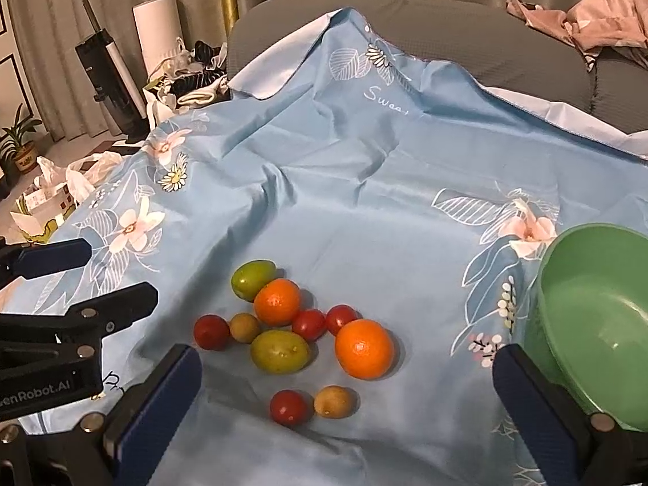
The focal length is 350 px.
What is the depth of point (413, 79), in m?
0.537
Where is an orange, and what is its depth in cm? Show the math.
Position in the image: (363, 347)
Edge pixels: (342, 327), (385, 371)
Size in the image = sqrt((385 - 342)^2 + (371 - 327)^2) = 62 px
Actual size ≈ 4.5 cm
Depth = focal length * actual size / size in the image = 350 * 4.5 / 62 = 25.4 cm
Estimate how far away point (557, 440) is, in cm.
6.6
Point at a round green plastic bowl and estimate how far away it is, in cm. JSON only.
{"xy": [623, 327], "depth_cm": 26.0}
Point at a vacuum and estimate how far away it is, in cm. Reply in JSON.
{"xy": [100, 56], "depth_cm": 93.9}
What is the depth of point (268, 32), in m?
0.626
